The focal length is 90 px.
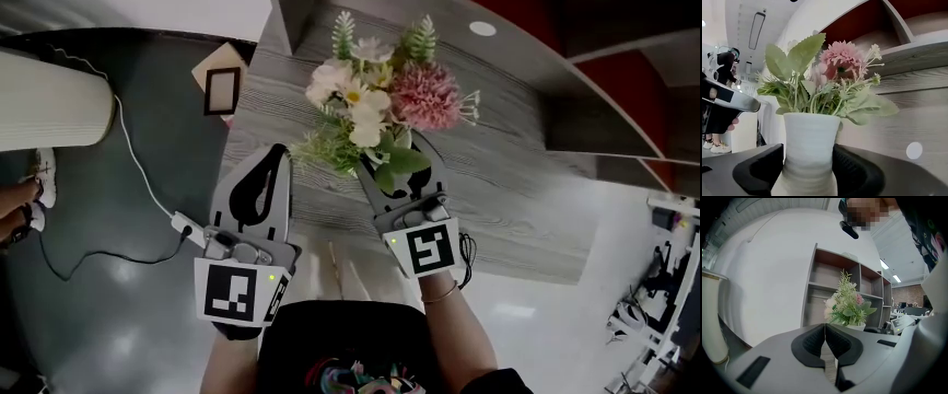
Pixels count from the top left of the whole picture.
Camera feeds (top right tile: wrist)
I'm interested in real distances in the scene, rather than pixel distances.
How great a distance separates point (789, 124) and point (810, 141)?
0.97 inches

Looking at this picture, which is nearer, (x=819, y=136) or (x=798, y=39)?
(x=819, y=136)

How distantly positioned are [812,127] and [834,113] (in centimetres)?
3.5

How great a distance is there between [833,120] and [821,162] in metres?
0.04

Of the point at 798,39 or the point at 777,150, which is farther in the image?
the point at 798,39

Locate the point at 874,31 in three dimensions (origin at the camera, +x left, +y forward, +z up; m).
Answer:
(-0.217, 0.307, 0.270)

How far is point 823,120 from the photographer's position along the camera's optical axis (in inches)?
2.96

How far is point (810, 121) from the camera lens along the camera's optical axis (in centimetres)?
7.2

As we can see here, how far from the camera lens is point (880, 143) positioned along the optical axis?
25.6 cm

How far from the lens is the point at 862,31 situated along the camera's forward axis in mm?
316

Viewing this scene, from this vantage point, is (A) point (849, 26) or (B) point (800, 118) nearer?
(B) point (800, 118)

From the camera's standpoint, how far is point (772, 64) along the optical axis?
82mm

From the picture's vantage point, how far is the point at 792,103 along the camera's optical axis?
92mm

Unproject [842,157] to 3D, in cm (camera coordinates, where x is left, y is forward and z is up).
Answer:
(-1.7, 6.9, -5.1)

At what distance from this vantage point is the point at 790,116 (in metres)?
0.07

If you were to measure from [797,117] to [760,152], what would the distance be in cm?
4.4

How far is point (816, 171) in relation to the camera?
68 millimetres
